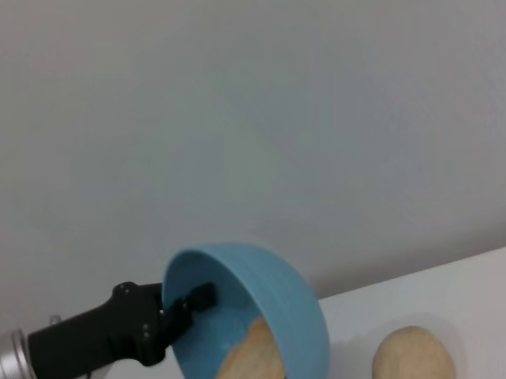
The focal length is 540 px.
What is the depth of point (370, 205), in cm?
53.6
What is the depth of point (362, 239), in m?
0.56
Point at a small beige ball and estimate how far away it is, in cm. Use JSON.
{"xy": [412, 365], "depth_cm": 38.2}
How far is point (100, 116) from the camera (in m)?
0.60
